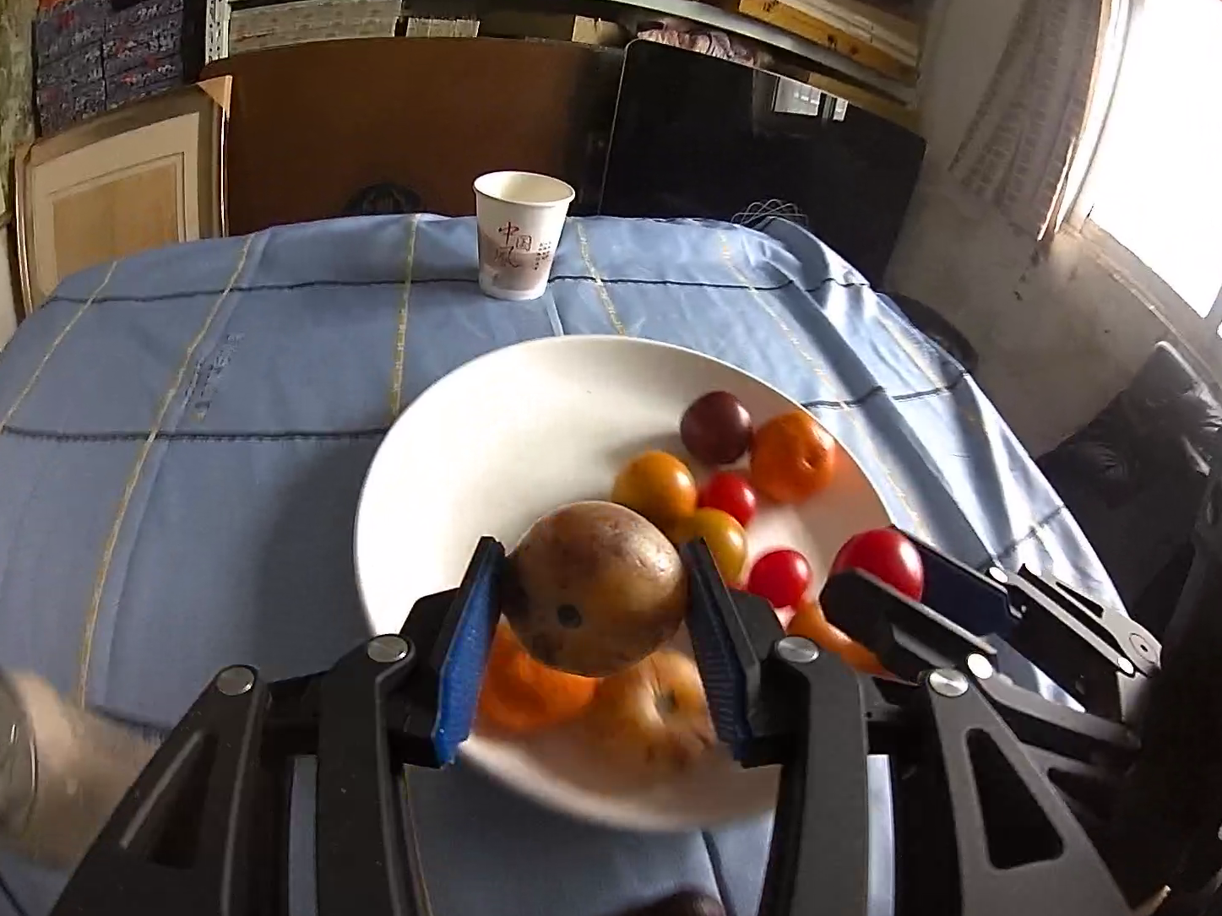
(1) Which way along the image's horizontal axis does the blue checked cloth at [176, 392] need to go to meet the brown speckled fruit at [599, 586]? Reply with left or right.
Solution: right
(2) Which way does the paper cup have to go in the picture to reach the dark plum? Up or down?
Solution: down
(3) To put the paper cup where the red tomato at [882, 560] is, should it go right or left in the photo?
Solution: right
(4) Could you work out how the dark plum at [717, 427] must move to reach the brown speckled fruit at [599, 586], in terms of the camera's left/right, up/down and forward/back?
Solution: left 6.4 centimeters, down 3.1 centimeters, back 16.2 centimeters
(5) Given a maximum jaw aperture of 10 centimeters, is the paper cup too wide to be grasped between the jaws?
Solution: nope
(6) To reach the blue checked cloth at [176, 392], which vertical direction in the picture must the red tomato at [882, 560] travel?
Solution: up
